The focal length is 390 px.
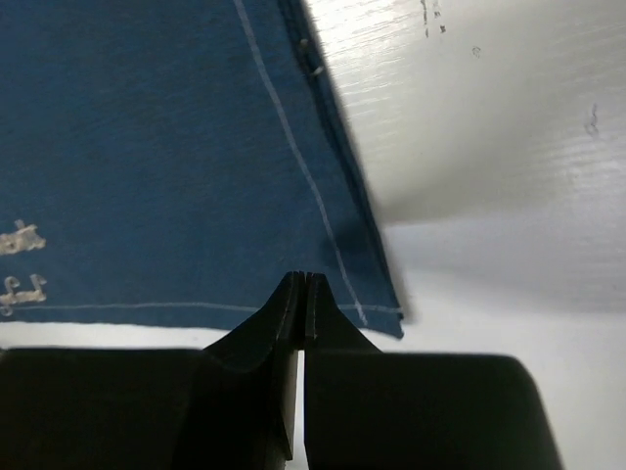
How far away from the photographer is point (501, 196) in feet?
0.42

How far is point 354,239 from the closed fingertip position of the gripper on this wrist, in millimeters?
27

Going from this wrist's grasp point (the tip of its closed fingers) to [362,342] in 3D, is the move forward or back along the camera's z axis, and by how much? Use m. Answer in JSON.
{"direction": "back", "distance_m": 0.066}

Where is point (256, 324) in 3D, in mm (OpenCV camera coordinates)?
(-16, 22, 93)

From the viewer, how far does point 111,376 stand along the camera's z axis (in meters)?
0.03

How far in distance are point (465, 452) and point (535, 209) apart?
11.8 centimetres

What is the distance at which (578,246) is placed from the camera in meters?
0.13

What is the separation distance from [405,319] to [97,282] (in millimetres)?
207

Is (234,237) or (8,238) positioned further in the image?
(8,238)

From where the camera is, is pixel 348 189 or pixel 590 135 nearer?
pixel 590 135

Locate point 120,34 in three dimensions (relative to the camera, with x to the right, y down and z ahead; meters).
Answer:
(-0.074, -0.073, 0.140)

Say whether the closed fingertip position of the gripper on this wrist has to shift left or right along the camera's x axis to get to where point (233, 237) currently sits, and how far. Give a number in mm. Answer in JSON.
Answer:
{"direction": "left", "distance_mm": 36}

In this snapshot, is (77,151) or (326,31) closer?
(326,31)

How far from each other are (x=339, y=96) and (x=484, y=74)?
0.04 meters

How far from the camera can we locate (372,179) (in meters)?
0.14

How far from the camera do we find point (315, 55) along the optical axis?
0.12 m

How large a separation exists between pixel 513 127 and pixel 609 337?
0.309 ft

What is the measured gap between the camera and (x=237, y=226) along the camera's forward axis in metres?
0.18

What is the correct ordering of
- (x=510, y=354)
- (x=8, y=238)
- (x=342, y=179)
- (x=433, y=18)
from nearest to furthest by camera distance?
1. (x=433, y=18)
2. (x=342, y=179)
3. (x=510, y=354)
4. (x=8, y=238)

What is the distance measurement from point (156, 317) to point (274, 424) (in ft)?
0.72

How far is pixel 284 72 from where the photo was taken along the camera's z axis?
12.8 cm

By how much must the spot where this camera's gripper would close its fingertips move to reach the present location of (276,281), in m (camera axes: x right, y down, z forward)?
(-0.017, 0.005, 0.043)

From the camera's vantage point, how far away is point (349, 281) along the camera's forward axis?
0.17 m

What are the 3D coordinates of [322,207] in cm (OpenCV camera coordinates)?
(0.0, -1.0, 15.5)

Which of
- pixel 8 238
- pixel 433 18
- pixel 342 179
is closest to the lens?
pixel 433 18

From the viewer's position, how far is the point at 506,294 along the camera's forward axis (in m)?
0.15

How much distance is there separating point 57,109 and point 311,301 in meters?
0.15
